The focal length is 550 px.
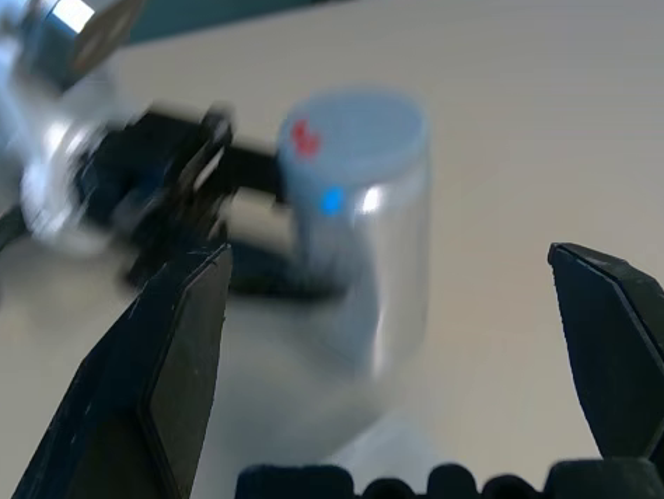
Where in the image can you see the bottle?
[370, 210]

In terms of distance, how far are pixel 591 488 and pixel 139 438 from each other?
2.42 inches

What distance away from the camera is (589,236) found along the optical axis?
0.413 metres

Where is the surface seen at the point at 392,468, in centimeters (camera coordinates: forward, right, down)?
(29.4, 3.2, 11.6)

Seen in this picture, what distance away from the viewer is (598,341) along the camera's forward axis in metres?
0.100

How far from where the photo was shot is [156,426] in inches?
3.29

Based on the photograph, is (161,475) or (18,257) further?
(18,257)

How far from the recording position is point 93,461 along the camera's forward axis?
0.246ft

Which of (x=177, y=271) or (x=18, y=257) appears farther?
(x=18, y=257)

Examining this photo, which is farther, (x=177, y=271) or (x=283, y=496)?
(x=177, y=271)

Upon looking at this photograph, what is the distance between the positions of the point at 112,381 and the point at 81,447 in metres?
0.011

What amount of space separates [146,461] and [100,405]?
13mm

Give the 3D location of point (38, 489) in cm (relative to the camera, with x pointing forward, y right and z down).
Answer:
(6.9, -3.6, 3.0)

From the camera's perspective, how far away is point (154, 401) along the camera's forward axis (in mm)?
84

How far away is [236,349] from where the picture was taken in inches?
14.17

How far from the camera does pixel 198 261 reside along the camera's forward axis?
0.111m

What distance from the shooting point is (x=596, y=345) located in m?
0.101

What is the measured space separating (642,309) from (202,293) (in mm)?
78
